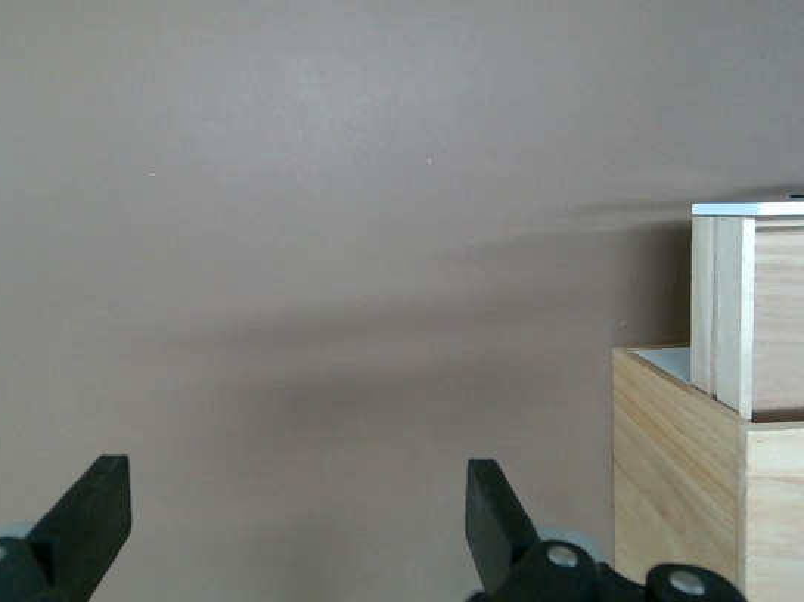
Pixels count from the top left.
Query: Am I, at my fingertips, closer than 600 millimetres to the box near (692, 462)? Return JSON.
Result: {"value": true}
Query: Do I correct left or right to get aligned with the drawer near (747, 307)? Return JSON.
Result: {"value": "right"}
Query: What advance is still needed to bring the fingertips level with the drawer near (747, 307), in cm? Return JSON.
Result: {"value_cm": 23.6}
